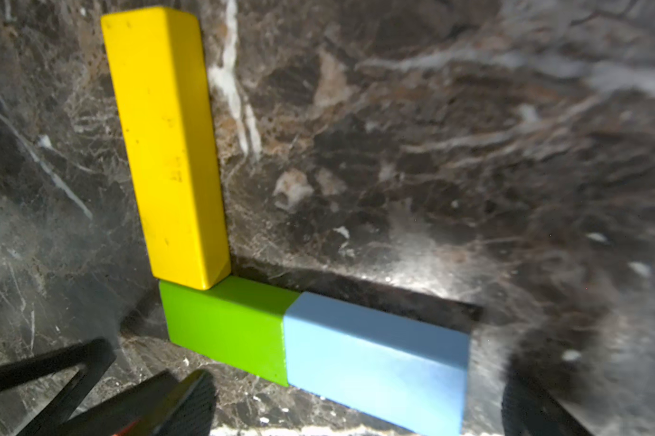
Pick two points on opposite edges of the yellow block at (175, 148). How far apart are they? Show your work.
Actual size ≈ 3.2 cm
Edges: (128, 157), (214, 141)
Size in the image = √((214 - 128)² + (157 - 141)²) = 87 px
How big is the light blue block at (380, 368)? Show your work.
Actual size ≈ 5.9 cm
Edges: (284, 343), (465, 391)
Size in the image = √((465 - 284)² + (391 - 343)²) = 187 px
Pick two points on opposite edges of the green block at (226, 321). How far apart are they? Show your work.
Actual size ≈ 3.2 cm
Edges: (217, 360), (238, 277)
Size in the image = √((238 - 217)² + (360 - 277)²) = 86 px
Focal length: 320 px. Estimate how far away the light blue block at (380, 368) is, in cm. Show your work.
Distance = focal length × actual size / size in the image = 320 × 5.9 / 187 = 10.1 cm
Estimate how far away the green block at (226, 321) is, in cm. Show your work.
Distance = focal length × actual size / size in the image = 320 × 3.2 / 86 = 11.9 cm
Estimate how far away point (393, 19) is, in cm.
8.4
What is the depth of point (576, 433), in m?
0.068
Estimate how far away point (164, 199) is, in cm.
11.4
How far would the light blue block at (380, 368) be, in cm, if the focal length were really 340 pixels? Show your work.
Distance = focal length × actual size / size in the image = 340 × 5.9 / 187 = 10.7 cm
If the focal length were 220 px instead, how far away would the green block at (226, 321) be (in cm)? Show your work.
Distance = focal length × actual size / size in the image = 220 × 3.2 / 86 = 8.2 cm
